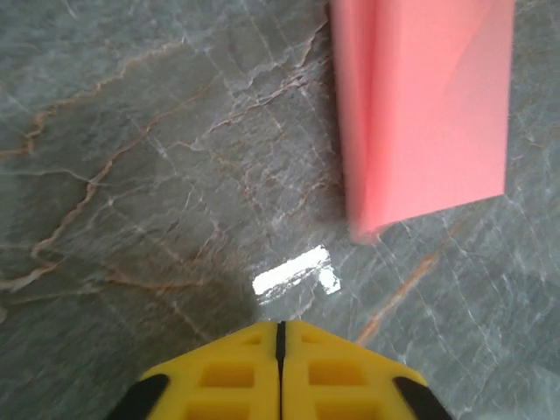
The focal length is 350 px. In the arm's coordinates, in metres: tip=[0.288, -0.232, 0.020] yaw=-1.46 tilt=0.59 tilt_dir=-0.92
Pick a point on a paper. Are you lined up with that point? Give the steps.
Paper: at (429, 115)
Where the gripper would land: (264, 323)
Gap right in the image ≈ 0.065 m
Gap up in the image ≈ 0.062 m
Image right, in the arm's axes = (cos(yaw), sin(yaw)) = (cos(-1.46), sin(-1.46)) = (0.111, -0.994)
Image up, in the arm's axes = (-sin(yaw), cos(yaw)) = (0.994, 0.111)
Move = gap right * image right + gap up * image up = 0.065 * (0.111, -0.994) + 0.062 * (0.994, 0.111) = (0.069, -0.058) m
Goal = tip + move = (0.288, -0.232) + (0.069, -0.058) = (0.357, -0.290) m
Length of the move = sqrt(0.069^2 + (-0.058)^2) = 0.090 m
Lined up (within 0.02 m)? 0.090 >= 0.02, so no
